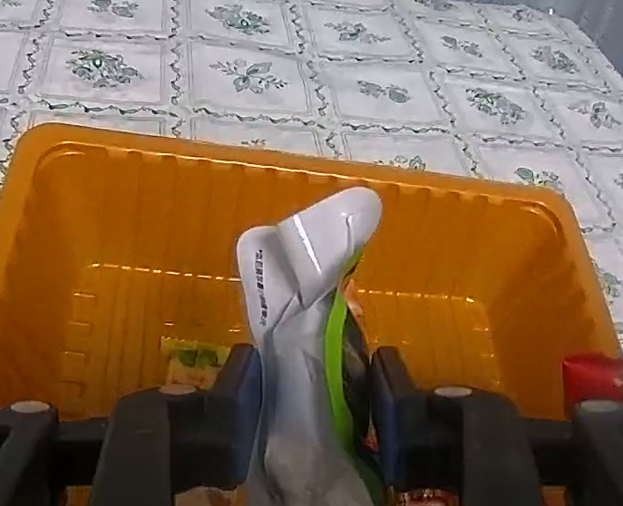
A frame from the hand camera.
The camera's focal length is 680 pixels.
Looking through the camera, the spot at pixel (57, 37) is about forty-four centimetres away.
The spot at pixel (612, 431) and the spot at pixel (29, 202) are twenty-four centimetres apart.
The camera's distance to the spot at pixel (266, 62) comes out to forty-seven centimetres.
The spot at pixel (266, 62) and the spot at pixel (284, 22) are seven centimetres apart.
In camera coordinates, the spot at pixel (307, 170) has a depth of thirty centimetres.
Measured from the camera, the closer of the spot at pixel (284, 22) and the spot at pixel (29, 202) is the spot at pixel (29, 202).
